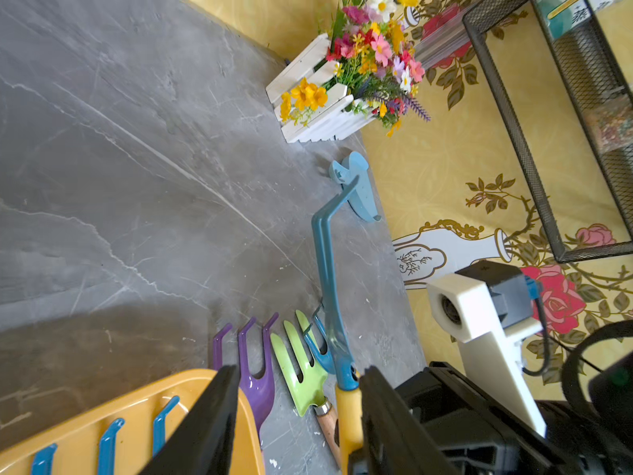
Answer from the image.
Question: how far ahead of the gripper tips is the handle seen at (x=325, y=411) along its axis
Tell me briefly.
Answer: Estimated 12.4 cm.

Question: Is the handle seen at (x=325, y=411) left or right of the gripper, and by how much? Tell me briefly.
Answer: For the handle seen at (x=325, y=411): 3.6 cm to the right.

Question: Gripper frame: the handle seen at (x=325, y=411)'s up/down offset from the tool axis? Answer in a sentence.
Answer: Jog 22.7 cm down.

